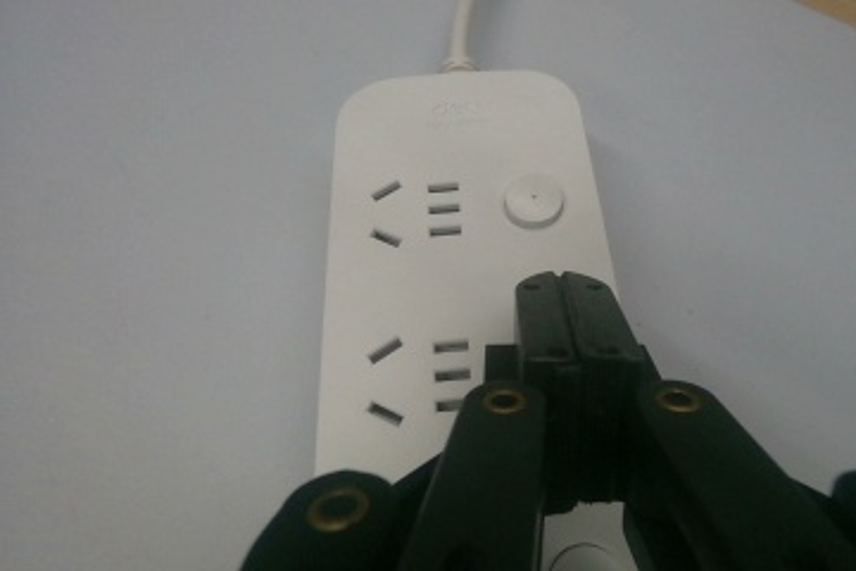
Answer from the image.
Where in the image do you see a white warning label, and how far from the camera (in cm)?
I don't see the white warning label anywhere in the frame.
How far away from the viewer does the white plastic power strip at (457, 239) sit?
Estimated at 12.4 centimetres.
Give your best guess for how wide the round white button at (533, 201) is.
1.4 centimetres wide.
